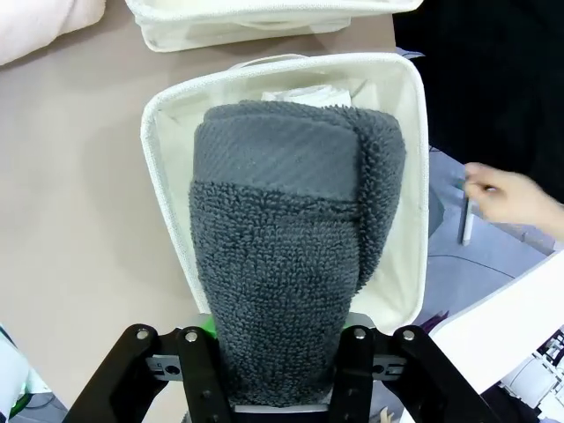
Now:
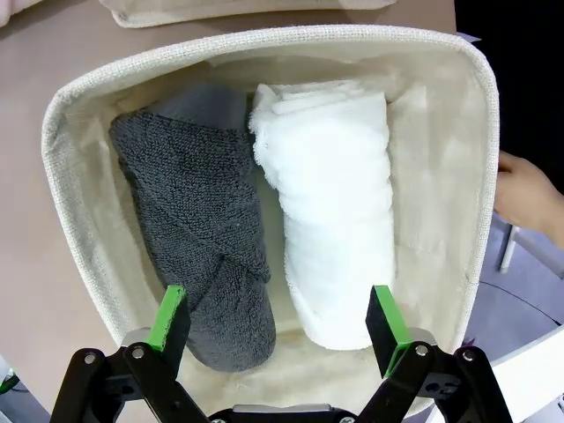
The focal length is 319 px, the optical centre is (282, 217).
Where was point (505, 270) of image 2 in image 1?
[467, 242]
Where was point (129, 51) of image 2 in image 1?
[160, 70]
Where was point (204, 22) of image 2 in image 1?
[217, 47]
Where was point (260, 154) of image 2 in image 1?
hidden
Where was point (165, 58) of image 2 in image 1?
[231, 76]
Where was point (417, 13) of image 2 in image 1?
[366, 31]
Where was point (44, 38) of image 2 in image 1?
[82, 58]
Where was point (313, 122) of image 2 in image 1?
hidden
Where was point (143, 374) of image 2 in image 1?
on the gripper
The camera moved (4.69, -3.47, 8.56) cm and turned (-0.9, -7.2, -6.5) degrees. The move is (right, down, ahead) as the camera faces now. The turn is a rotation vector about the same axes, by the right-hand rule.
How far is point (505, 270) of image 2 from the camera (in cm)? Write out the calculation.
In image 1: (467, 242)
Lens distortion: too large to triangulate
Depth ≈ 145.7 cm
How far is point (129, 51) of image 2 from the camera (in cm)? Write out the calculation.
In image 1: (160, 70)
Lens distortion: too large to triangulate
Depth ≈ 19.7 cm
